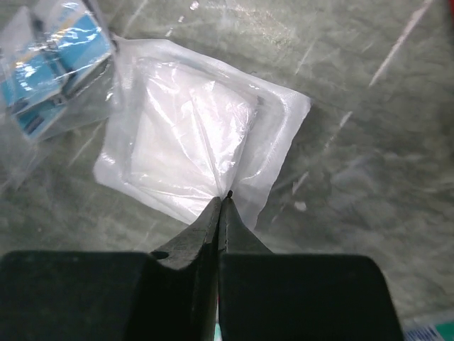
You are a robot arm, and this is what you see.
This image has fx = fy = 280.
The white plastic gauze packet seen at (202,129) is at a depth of 15 centimeters.
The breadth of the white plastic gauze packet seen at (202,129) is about 10 centimeters.
